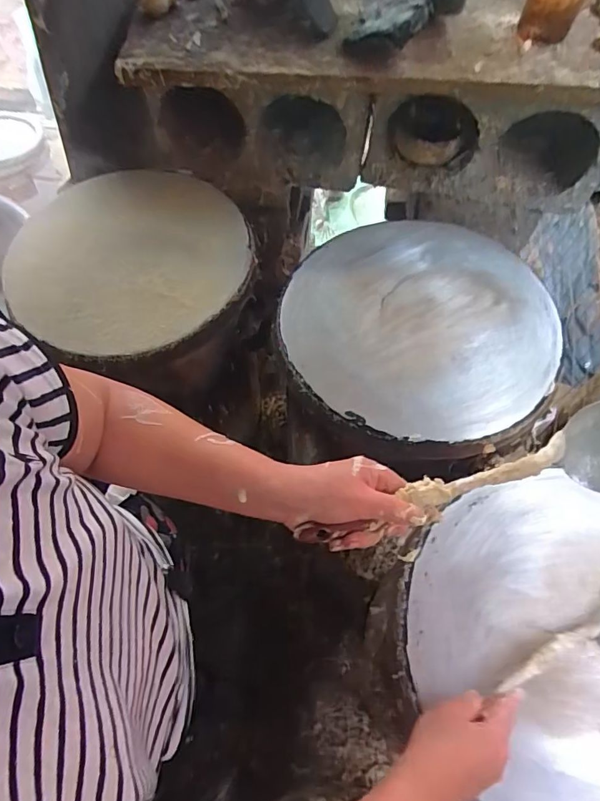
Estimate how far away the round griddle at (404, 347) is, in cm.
65.7
